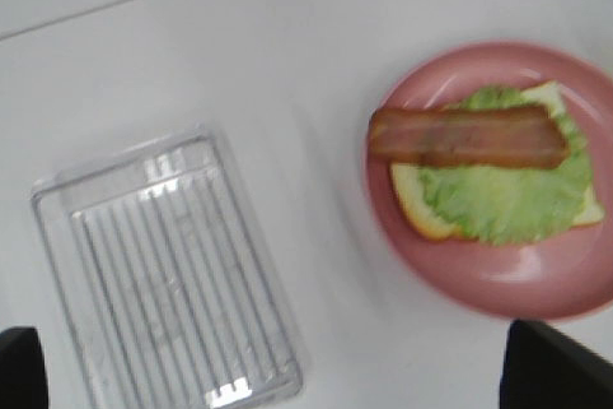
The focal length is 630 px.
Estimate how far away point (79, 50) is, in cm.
50.9
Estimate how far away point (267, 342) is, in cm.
44.8
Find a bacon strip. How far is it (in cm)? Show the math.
Pixel: (518, 138)
Edges: (369, 137), (564, 137)
Span in the image = 564 − 369 = 195 px
Real span ≈ 13.3 cm
Distance from the camera = focal length × real span / span in the image = 630 × 13.3 / 195 = 43.0 cm
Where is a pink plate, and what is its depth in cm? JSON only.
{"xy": [565, 275], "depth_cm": 44.0}
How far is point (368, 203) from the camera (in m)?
0.468
